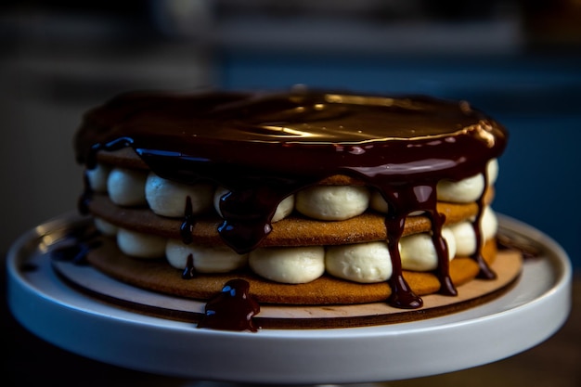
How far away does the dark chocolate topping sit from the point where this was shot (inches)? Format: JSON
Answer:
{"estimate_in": 19.4}
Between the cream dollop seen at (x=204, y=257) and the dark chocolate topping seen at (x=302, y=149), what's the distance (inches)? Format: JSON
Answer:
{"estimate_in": 2.9}
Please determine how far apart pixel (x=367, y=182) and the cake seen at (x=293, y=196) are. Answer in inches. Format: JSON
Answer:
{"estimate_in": 1.4}
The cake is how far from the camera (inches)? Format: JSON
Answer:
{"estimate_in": 20.1}
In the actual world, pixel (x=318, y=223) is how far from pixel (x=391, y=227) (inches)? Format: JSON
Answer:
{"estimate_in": 1.4}
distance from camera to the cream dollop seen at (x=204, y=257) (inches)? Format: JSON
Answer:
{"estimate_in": 20.4}
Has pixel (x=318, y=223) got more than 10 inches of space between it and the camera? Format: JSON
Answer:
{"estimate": true}
